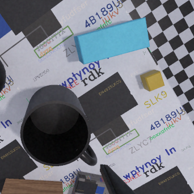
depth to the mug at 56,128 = 13.2 inches
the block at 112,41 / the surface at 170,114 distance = 6.1 inches
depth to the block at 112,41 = 11.0 inches
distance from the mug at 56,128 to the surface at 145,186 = 6.8 inches
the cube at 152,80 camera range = 12.9 inches
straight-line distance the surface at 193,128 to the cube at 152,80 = 4.3 inches
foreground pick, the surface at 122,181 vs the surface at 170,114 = the surface at 122,181
